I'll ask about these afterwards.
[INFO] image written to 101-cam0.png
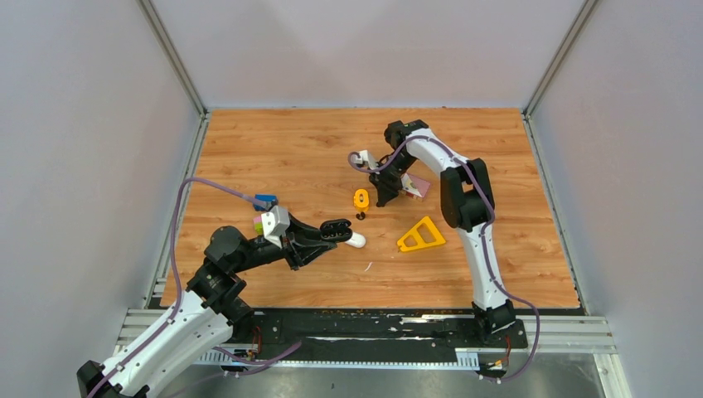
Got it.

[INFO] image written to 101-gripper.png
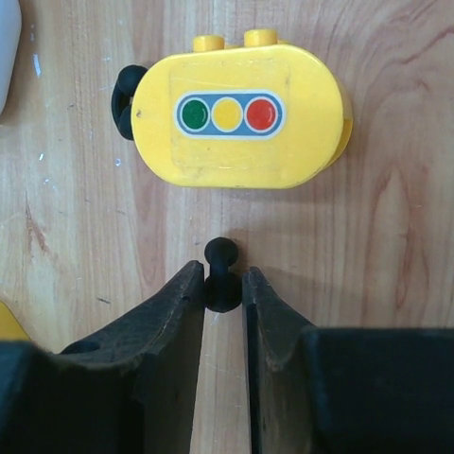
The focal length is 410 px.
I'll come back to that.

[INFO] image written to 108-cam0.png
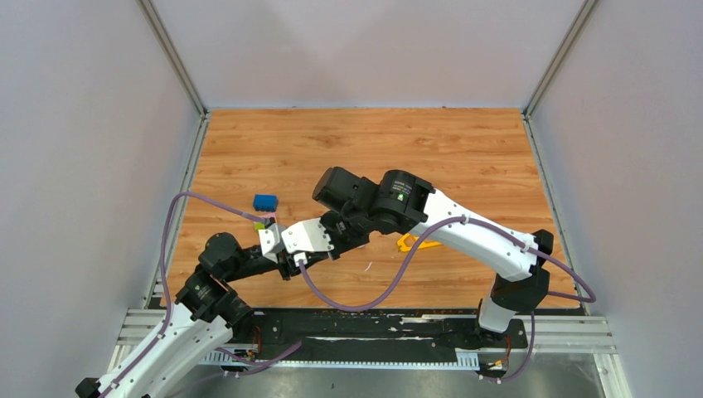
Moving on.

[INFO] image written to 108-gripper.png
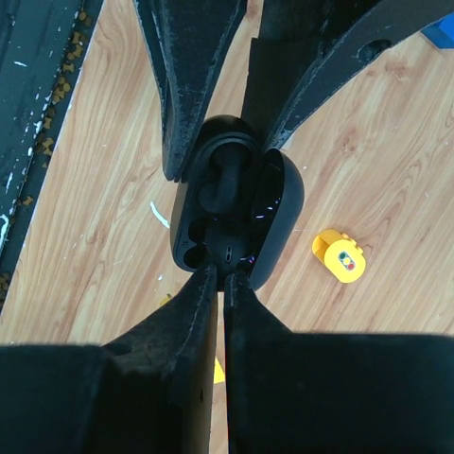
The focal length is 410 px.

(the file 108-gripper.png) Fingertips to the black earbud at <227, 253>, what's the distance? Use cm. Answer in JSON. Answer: {"result_cm": 1.0}
